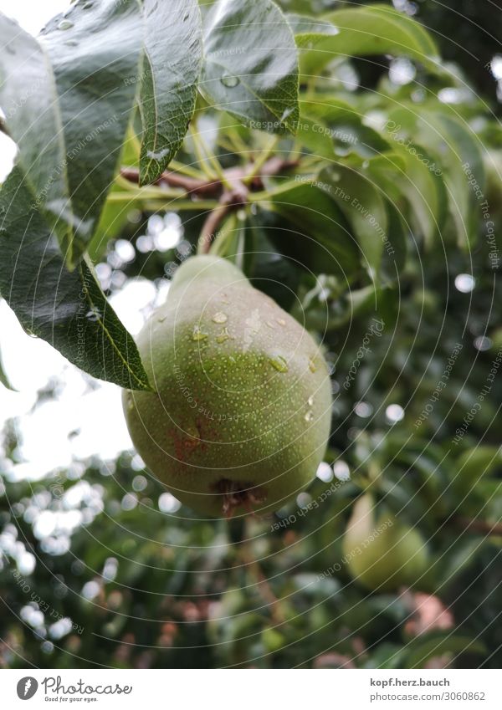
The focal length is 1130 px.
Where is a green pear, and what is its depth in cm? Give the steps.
Pixel: (228, 394)
Opposite edges: (201, 256), (251, 509)
Size in the image = √((251 - 201)² + (509 - 256)²) = 258 px
Physical size ≈ 7.3 cm
Distance from the camera = focal length · physical size / size in the image = 1130 · 7.3 / 258 = 32.0 cm
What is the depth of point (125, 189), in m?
0.412
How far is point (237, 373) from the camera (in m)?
0.313
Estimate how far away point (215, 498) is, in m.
0.335
